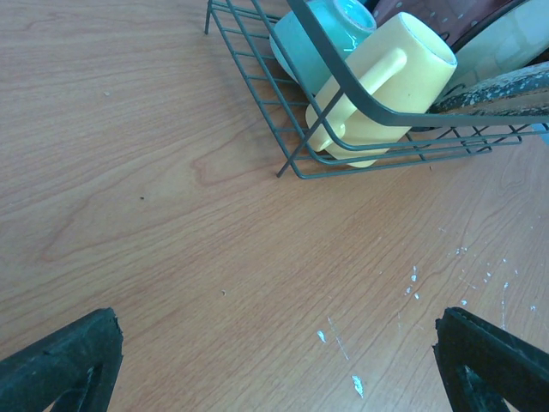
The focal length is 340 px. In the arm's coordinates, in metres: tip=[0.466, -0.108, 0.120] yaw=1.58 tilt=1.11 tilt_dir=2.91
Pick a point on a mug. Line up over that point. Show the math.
Mug: at (382, 86)
Going straight down, the gripper lands at: (187, 381)
Offset right in the image ≈ 0.089 m
Offset up in the image ≈ 0.183 m
Image right, in the arm's axes = (cos(yaw), sin(yaw)) = (cos(1.58), sin(1.58)) = (-0.009, 1.000)
Image up, in the arm's axes = (-sin(yaw), cos(yaw)) = (-1.000, -0.009)
Move = offset right × image right + offset up × image up = 0.089 × (-0.009, 1.000) + 0.183 × (-1.000, -0.009) = (-0.184, 0.087) m
New position = tip + move = (0.466, -0.108) + (-0.184, 0.087) = (0.282, -0.021) m
Distance to move = √((-0.184)² + 0.087²) = 0.204 m
Lined up to begin with (within 0.02 m)? 0.204 ≥ 0.02, so no
